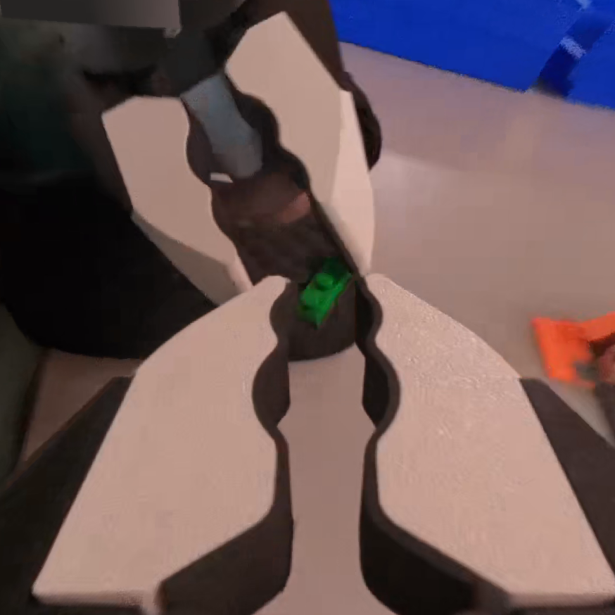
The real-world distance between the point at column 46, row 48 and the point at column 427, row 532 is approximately 309 mm.
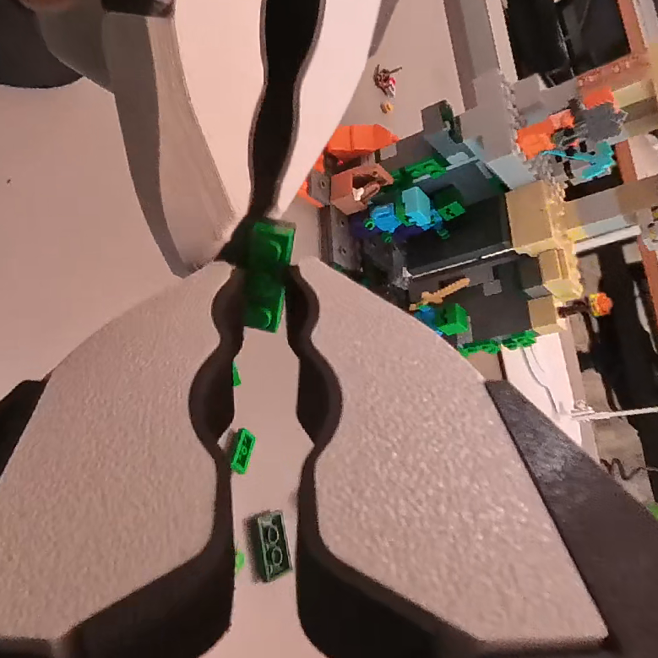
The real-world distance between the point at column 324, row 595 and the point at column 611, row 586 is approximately 29 mm.
